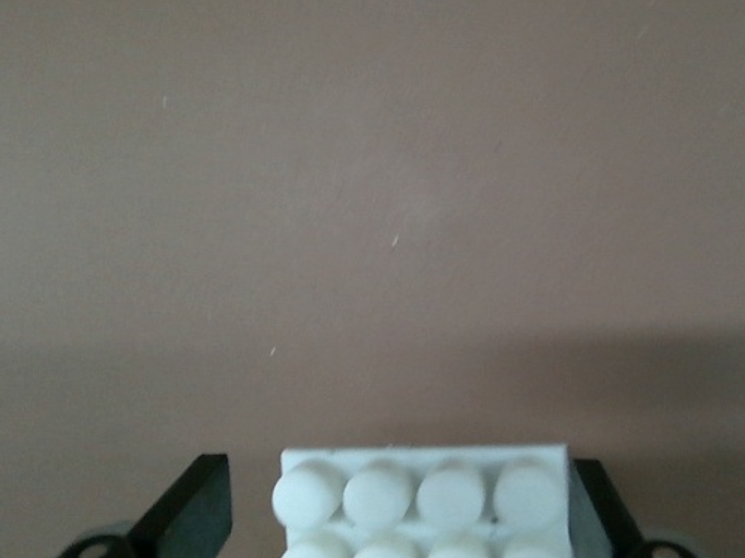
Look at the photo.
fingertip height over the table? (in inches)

3.7 inches

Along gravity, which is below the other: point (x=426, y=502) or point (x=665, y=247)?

point (x=665, y=247)

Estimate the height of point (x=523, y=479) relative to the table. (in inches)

1.7 inches

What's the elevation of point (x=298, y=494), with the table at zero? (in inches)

1.6 inches

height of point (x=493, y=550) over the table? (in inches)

1.8 inches

